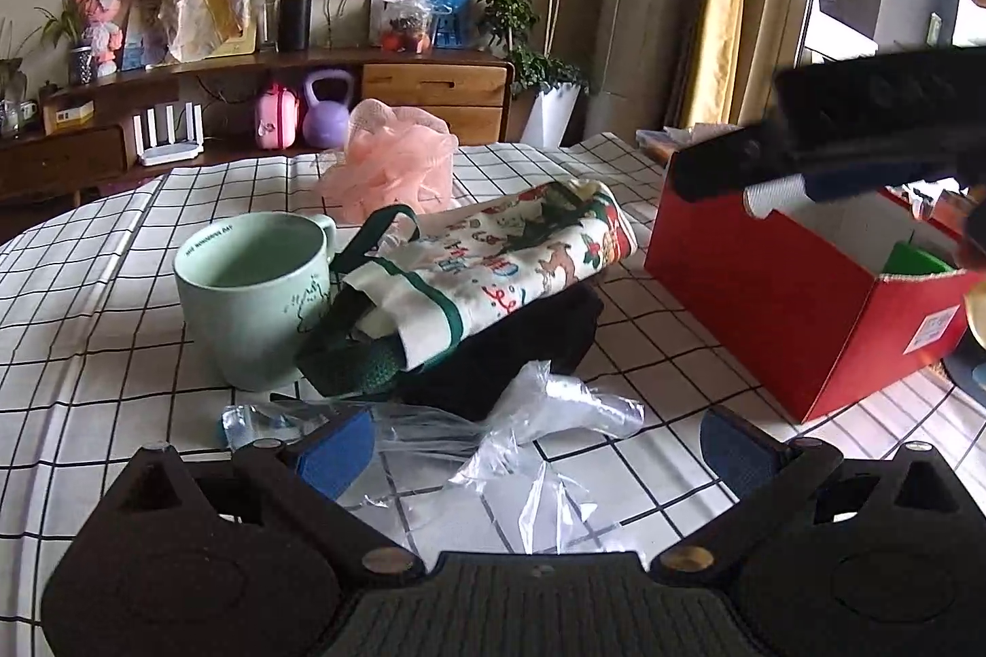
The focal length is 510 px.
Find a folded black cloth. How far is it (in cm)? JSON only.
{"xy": [517, 353], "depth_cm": 24.9}
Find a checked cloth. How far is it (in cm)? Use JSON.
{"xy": [102, 326], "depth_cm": 25.0}
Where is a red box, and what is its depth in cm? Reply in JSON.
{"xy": [782, 299], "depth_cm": 28.8}
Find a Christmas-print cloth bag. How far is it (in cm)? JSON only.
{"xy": [503, 258], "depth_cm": 24.9}
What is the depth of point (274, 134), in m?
1.41
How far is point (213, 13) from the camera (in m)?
1.27
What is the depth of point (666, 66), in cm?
171.0
